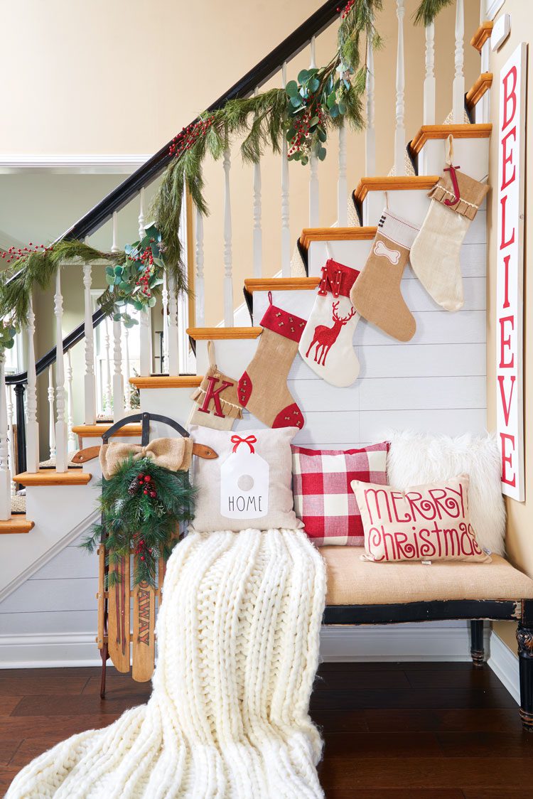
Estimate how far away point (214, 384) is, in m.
2.166
